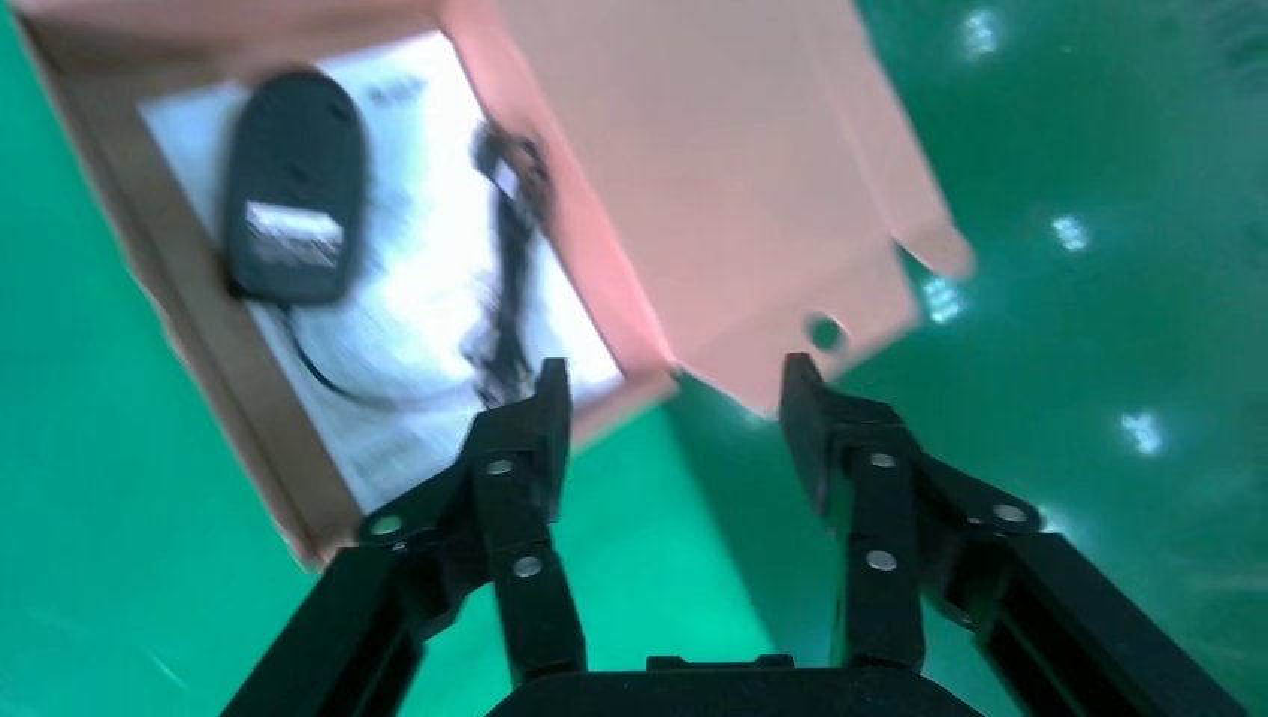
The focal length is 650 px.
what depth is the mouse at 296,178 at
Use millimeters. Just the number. 303
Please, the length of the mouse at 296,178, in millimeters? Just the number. 118
